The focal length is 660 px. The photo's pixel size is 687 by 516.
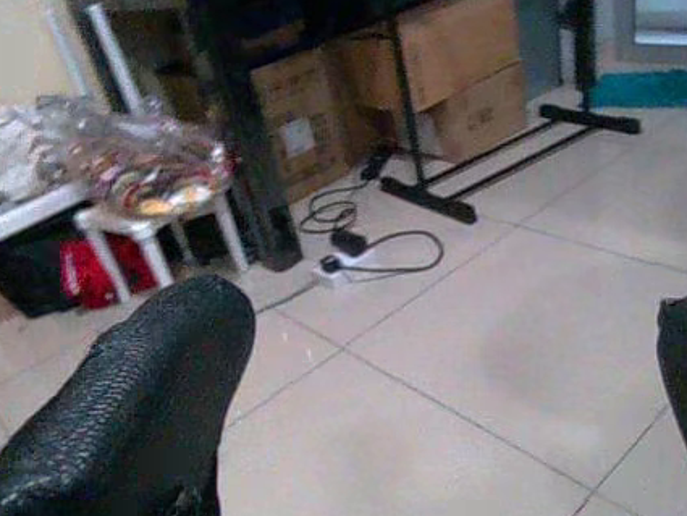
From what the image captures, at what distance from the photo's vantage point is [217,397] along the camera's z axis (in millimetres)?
85

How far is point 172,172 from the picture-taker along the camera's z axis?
55.53 inches

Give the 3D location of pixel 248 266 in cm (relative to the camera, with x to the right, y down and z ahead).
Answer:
(-22.8, 2.0, 164.6)

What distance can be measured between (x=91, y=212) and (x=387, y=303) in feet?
2.228

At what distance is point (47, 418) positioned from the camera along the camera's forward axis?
0.220 feet

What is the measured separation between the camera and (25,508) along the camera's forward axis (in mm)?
59

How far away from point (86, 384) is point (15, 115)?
173.0 centimetres

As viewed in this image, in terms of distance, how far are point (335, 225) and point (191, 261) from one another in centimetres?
37.5

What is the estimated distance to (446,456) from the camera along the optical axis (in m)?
1.010

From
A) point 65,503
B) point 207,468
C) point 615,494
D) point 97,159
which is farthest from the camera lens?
point 97,159

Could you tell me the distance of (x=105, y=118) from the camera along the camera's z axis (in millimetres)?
1370

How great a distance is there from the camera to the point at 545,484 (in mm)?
925

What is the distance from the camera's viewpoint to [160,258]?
57.17 inches

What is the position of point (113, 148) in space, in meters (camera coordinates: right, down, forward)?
(-0.457, -0.220, 1.376)

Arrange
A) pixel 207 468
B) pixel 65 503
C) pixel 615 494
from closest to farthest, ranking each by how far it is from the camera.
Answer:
pixel 65 503 < pixel 207 468 < pixel 615 494

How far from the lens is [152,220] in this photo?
1415 millimetres

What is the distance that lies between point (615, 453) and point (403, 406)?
1.151 feet

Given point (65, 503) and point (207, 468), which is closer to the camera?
point (65, 503)

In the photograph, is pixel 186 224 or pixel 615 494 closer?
pixel 615 494

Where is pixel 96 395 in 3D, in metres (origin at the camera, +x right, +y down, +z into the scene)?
(-0.024, 0.014, 0.068)

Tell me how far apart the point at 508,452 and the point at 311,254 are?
0.783m

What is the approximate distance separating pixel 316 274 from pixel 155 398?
1.436 metres

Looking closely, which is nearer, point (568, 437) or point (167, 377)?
point (167, 377)
